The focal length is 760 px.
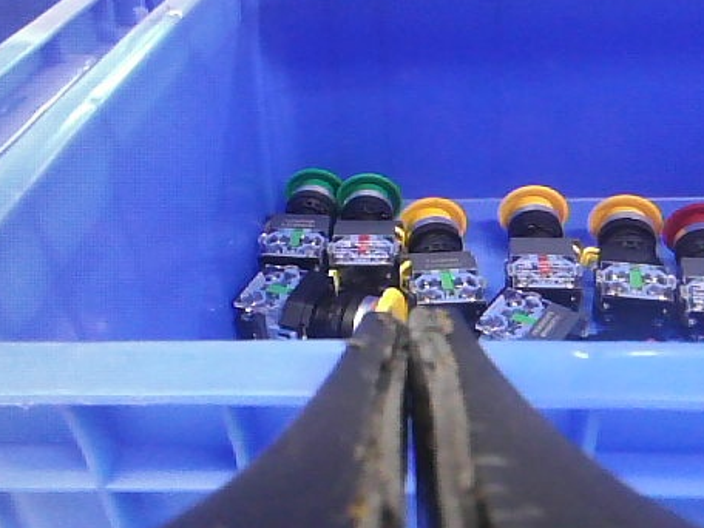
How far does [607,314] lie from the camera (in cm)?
35.9

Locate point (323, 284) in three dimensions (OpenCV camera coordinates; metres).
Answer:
(-0.014, 0.010, 0.369)

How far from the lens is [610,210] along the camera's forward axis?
0.403 m

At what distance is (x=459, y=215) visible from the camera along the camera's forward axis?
1.347 feet

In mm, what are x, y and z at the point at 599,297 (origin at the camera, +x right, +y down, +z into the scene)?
(118, 16, 358)

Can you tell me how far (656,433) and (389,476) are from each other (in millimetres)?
79

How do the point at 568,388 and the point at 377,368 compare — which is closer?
the point at 377,368

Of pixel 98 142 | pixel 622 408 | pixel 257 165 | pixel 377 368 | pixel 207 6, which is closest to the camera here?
pixel 377 368

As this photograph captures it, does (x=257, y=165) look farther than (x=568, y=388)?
Yes

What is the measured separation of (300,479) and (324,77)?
37.2cm

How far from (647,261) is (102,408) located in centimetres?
29.1

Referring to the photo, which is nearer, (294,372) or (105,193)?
(294,372)

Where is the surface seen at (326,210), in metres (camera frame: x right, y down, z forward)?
(-0.014, -0.030, 0.423)

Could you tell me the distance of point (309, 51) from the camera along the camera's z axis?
0.421 meters

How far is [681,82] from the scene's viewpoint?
0.410 metres

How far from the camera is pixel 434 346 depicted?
0.116 m

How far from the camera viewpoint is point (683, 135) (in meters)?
0.428

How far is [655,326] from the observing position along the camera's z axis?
14.04 inches

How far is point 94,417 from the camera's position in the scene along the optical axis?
150 mm

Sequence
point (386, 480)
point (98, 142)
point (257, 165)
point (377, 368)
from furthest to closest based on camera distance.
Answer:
point (257, 165) → point (98, 142) → point (377, 368) → point (386, 480)

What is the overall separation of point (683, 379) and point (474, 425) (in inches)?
2.37

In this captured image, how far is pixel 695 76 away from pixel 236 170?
0.258 meters
